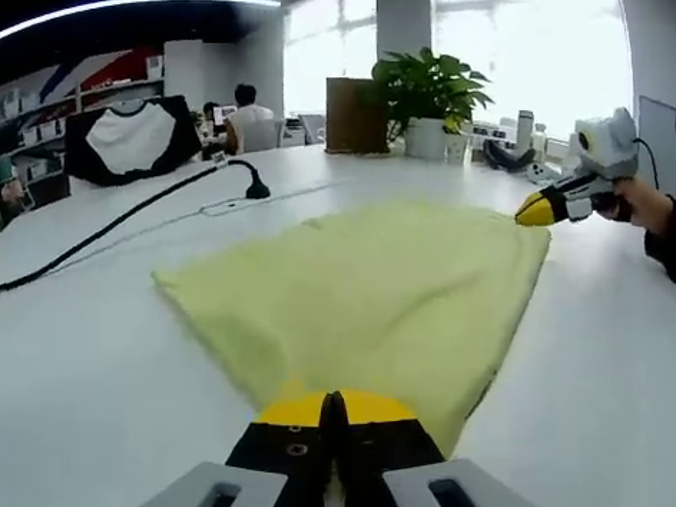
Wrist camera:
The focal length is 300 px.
The z-distance from the camera to pixel 378,5 is 2.29 meters.
Along the camera's viewing axis, pixel 215,397 is 0.12 meters out.
With the yellow garment near 370,295 set to zero depth, pixel 237,76 sits at 4.30 meters.
Of pixel 491,202 and pixel 388,2, the more remote from the camera is pixel 388,2.
The distance from the camera to pixel 573,100 comes out to 1.47 meters.
The distance between the lens and pixel 467,47 is 1.94 meters.
